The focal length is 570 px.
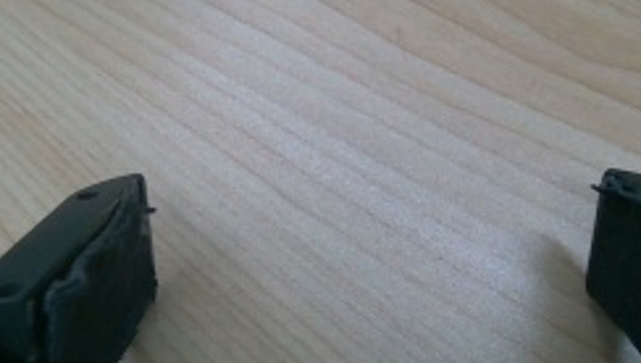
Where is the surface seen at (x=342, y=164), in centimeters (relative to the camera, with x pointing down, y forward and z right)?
(-0.4, 11.7, 0.5)

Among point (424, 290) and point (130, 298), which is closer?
point (130, 298)

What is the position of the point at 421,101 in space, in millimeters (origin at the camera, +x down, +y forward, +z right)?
(-17, 124, 22)

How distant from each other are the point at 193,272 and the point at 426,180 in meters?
0.05

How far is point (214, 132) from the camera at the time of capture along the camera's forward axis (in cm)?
12.0

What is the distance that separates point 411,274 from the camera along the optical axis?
0.350 ft

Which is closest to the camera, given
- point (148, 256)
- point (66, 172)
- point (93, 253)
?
point (93, 253)

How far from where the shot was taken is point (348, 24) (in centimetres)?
13.3

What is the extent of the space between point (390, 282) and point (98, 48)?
8.4cm

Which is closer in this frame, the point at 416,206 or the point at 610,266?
the point at 610,266

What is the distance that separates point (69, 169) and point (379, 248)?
6.5 centimetres

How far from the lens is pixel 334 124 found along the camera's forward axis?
12.1cm

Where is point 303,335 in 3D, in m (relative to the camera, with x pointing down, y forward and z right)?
(0.027, 0.102, -0.003)

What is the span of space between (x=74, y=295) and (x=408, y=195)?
0.222ft

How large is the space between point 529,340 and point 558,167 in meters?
0.04

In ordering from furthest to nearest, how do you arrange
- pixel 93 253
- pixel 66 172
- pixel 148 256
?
pixel 66 172 → pixel 148 256 → pixel 93 253

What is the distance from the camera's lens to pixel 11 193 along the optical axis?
0.374 ft

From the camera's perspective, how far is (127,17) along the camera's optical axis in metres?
0.14

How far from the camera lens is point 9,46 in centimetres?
13.1

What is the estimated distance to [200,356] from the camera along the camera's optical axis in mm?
100

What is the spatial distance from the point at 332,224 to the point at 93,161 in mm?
51

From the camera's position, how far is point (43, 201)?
113 mm

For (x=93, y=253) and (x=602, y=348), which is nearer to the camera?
(x=93, y=253)
